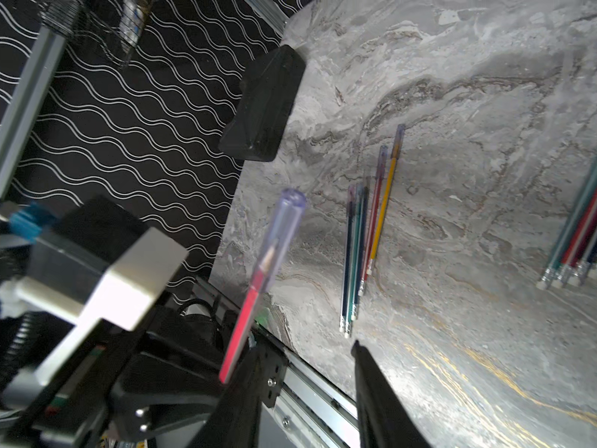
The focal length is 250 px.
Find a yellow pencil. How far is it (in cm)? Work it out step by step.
Position in the image: (401, 126)
Edges: (369, 274), (401, 124)
Span in pixels = √((401 − 369)² + (274 − 124)²) = 153 px
Real span ≈ 19.5 cm
Depth = focal length × real span ÷ span in pixels = 250 × 19.5 ÷ 153 = 31.9 cm
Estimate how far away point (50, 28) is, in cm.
42.8
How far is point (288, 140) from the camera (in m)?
0.542
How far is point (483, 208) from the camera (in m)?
0.256
